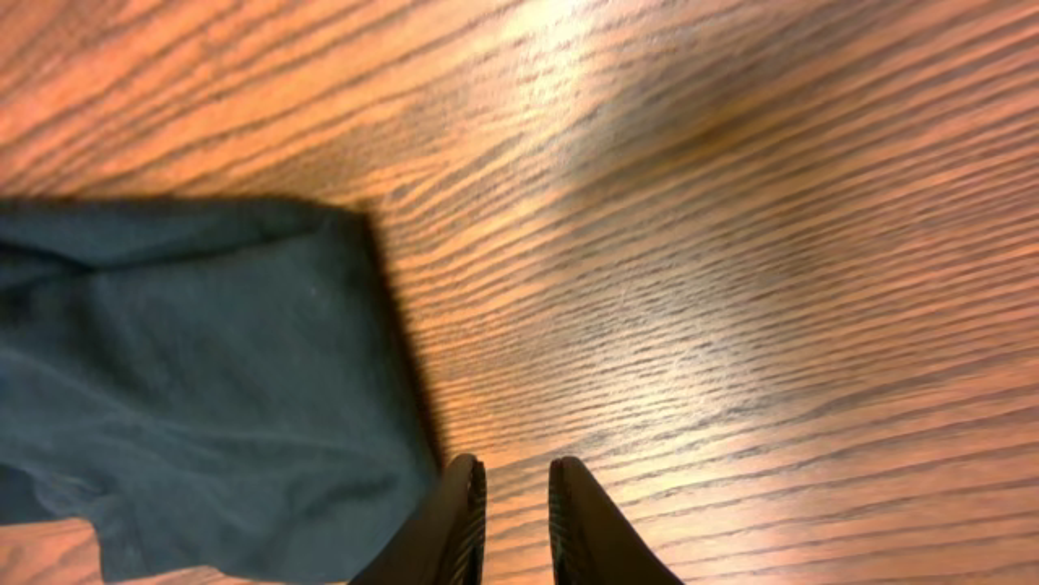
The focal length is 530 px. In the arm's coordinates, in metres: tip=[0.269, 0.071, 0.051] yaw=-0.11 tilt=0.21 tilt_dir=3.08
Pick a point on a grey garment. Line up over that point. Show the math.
Grey garment: at (211, 428)
Going straight down, the gripper lands at: (562, 322)
Error right in the picture ≈ -0.126 m
Error up in the picture ≈ -0.056 m
Picture right, in the arm's axes = (cos(yaw), sin(yaw)) = (cos(-0.11), sin(-0.11)) = (0.994, -0.110)
Picture up, in the arm's axes = (-sin(yaw), cos(yaw)) = (0.110, 0.994)
Move = error right × picture right + error up × picture up = -0.126 × (0.994, -0.110) + (-0.056) × (0.110, 0.994) = (-0.131, -0.042) m
Target = tip + move = (0.269, 0.071) + (-0.131, -0.042) = (0.138, 0.029) m
Distance to move = √((-0.131)² + (-0.042)²) = 0.138 m
Lined up before moving (within 0.02 m)? 0.138 ≥ 0.02, so no
